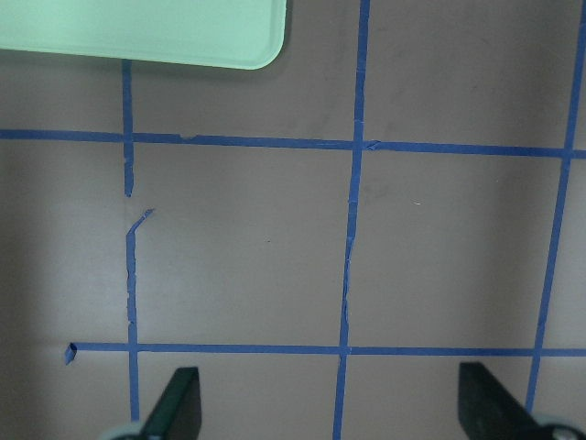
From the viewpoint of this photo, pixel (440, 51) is 17.5 inches away.
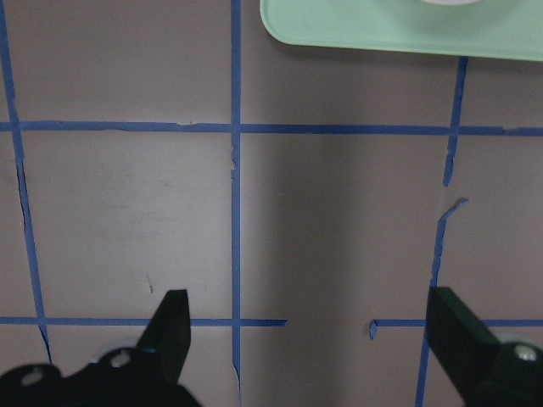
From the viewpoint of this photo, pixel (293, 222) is 18.1 inches away.
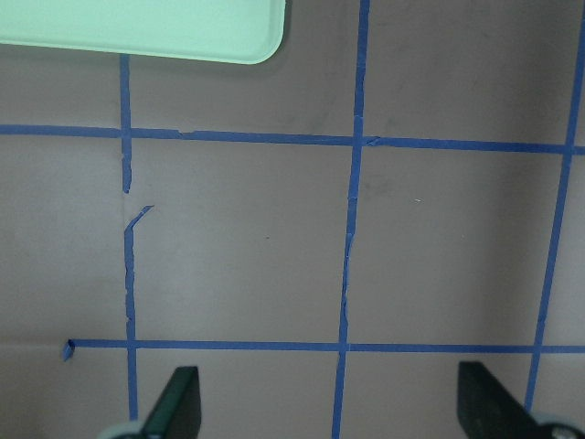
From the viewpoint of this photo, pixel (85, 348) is 19.0 inches away.
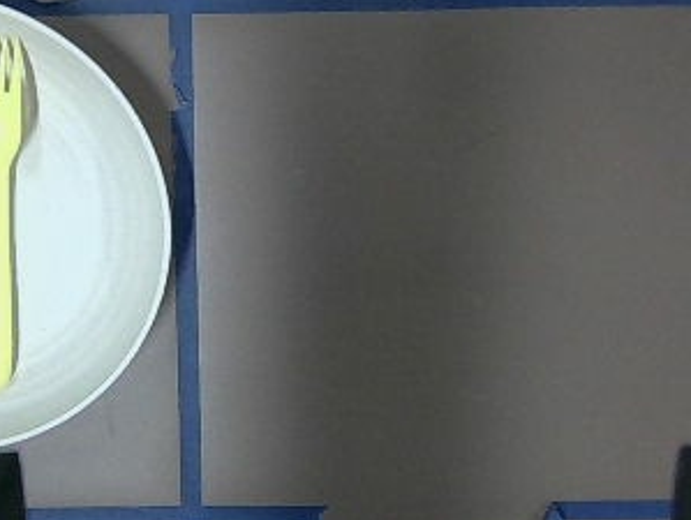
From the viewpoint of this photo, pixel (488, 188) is 19.1 inches away.
